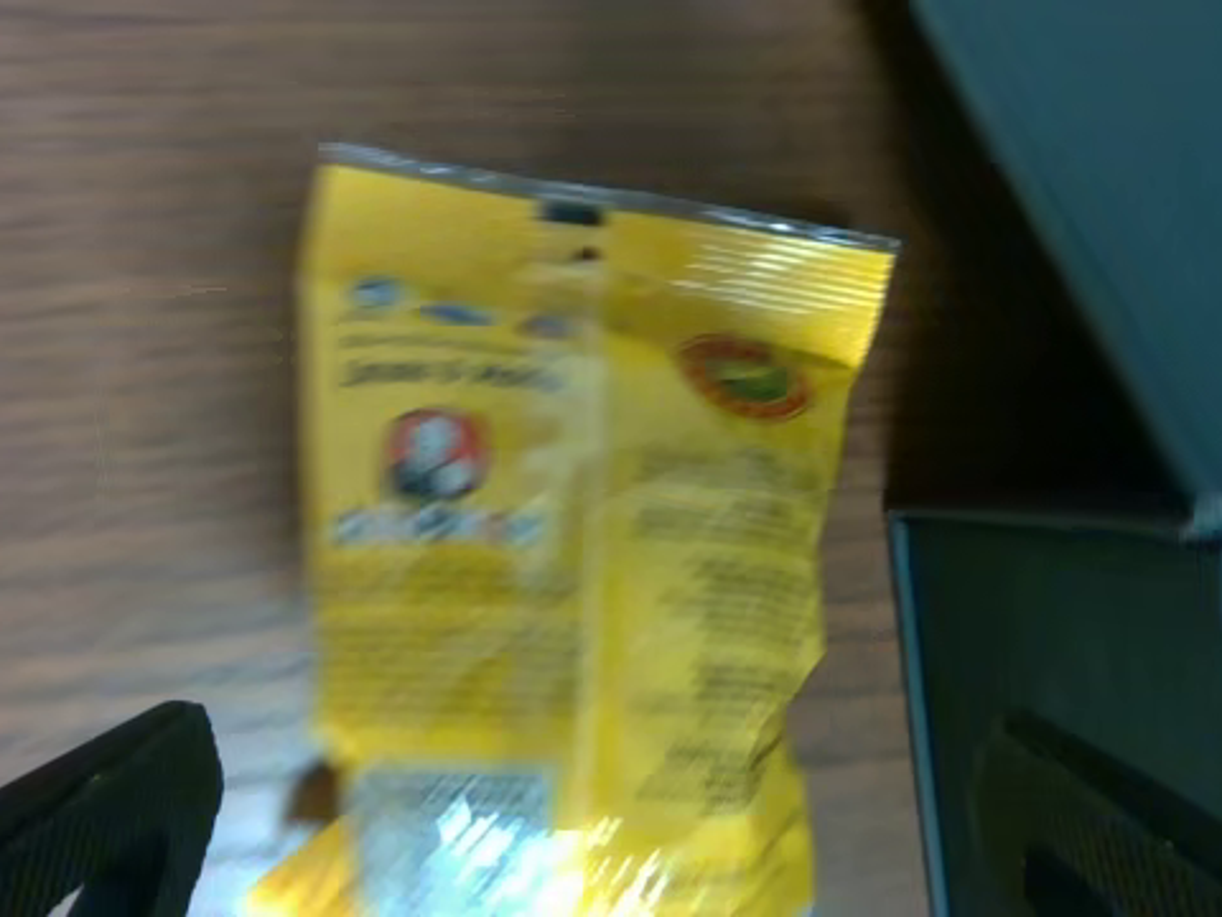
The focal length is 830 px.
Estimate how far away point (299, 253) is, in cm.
16.6
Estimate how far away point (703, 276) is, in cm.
16.3
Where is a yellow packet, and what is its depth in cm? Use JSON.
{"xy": [586, 345], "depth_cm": 15.2}
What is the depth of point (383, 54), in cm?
16.9
